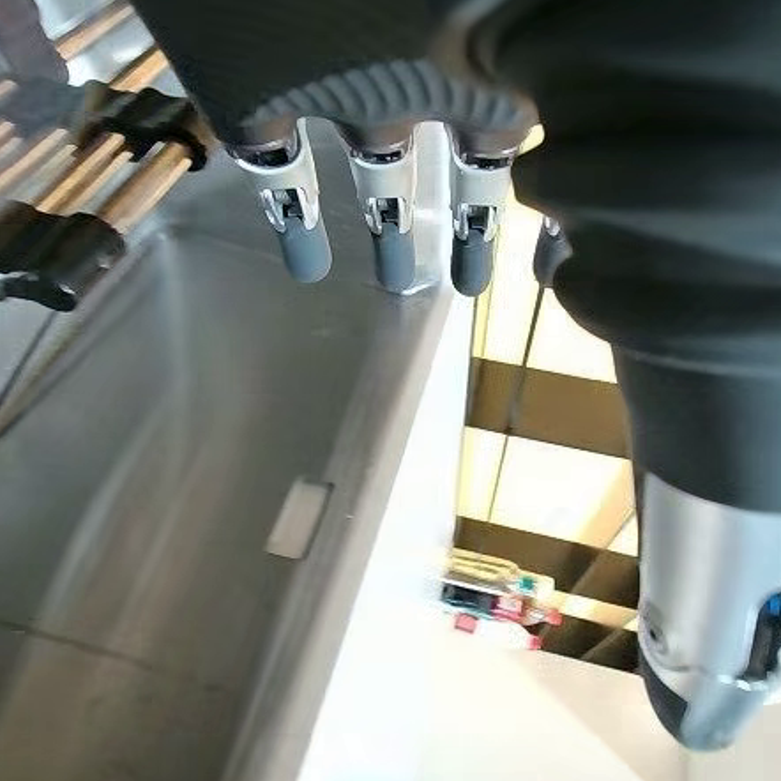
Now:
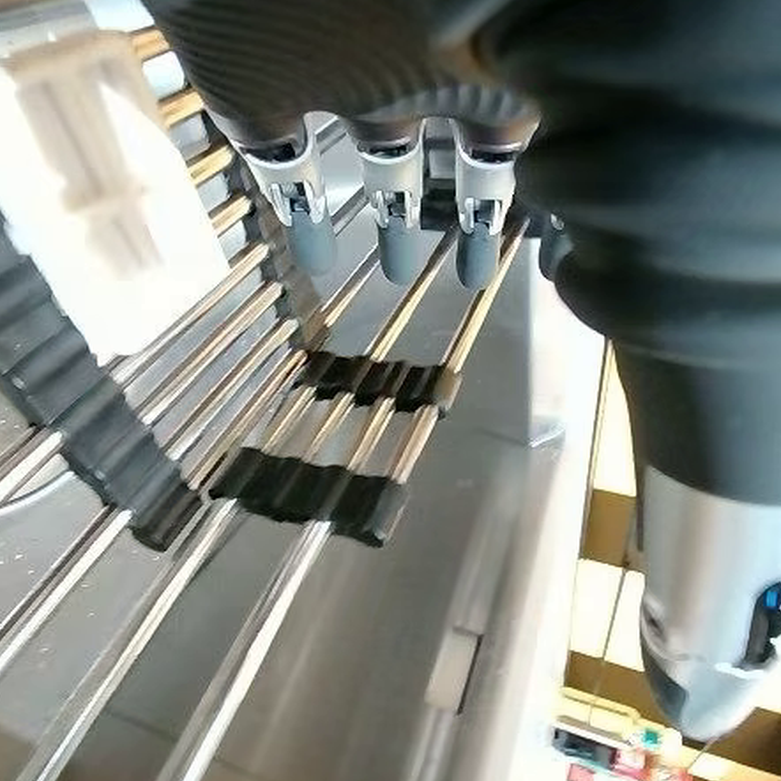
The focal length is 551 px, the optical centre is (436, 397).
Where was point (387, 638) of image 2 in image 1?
[228, 493]
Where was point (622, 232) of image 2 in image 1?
on the gripper
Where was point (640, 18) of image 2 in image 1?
on the gripper
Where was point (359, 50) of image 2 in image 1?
on the gripper
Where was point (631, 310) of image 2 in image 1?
on the gripper
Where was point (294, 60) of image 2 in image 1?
on the gripper
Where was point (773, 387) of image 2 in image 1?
on the gripper
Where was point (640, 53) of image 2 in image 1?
on the gripper
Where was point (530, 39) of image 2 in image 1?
on the gripper
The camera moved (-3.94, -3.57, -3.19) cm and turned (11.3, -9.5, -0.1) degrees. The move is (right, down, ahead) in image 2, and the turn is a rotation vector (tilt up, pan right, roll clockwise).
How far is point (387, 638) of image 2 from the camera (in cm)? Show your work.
Same point in image 1: (228, 493)
Lens distortion: small
Corrected for the turn = (228, 493) rotated by (-11.3, 9.5, 0.1) degrees = (319, 603)
Parallax in x = 319 - 387 = -68 px
Pixels from centre = 319 - 436 = -117 px
Depth = (focal length * move right - pixels from centre * move ahead) / parallax = (551 * (-3.94) - (-117) * (-3.19)) / (-68) = (-2170.94 - 373.23) / (-68) = -2544.17 / (-68) = 37.4 cm
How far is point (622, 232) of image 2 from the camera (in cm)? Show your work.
Same point in image 1: it moves with the camera, so can't triangulate
Depth: about 5.7 cm
